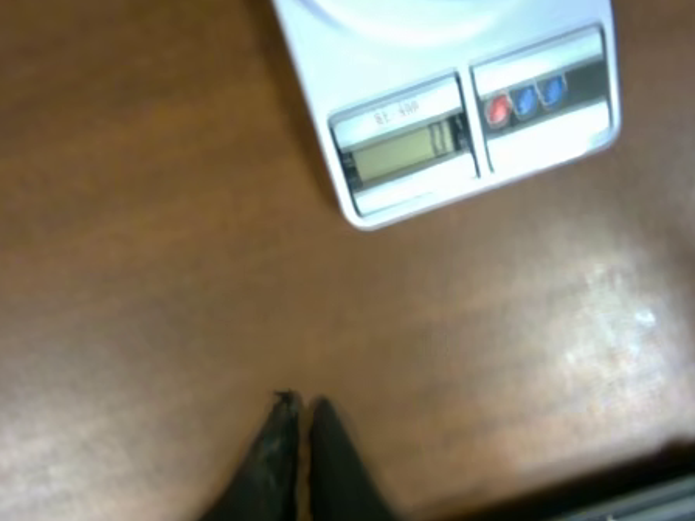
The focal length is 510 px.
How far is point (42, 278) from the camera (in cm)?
28.1
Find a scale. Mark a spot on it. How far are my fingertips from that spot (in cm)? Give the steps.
Where the fingertips would meet: pixel (308, 424), depth ≈ 9.5 cm
Scale: pixel (456, 56), depth ≈ 24.1 cm
Ahead = object depth − fingertip depth = 24.1 − 9.5 = 14.6 cm
Right of the fingertips ≈ 7.0 cm
Down from the fingertips ≈ -12.5 cm
Total distance = √(ahead² + right² + down²) = √(14.6² + 7.0² + (-12.5)²) = 20.5 cm
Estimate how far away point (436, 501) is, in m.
0.335
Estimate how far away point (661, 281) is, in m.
0.303
